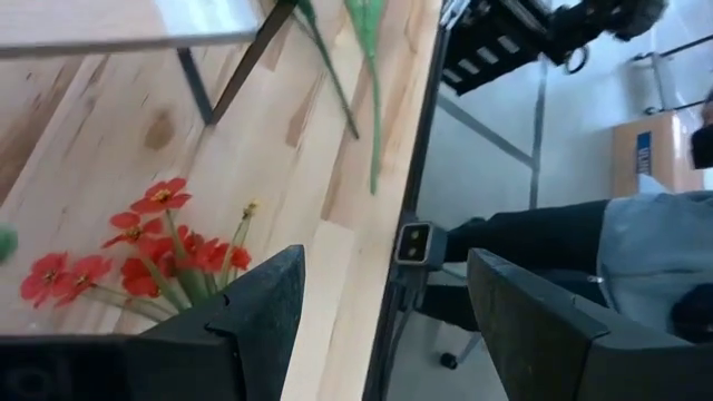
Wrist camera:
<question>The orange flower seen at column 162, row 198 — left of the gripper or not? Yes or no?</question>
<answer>yes</answer>
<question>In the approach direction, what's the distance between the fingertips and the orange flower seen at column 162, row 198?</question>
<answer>approximately 0.124 metres</answer>
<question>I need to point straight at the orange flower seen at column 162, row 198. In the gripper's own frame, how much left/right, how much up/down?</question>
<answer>0.139 metres left; 0.022 metres down</answer>
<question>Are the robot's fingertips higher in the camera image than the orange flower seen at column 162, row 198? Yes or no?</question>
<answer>no</answer>
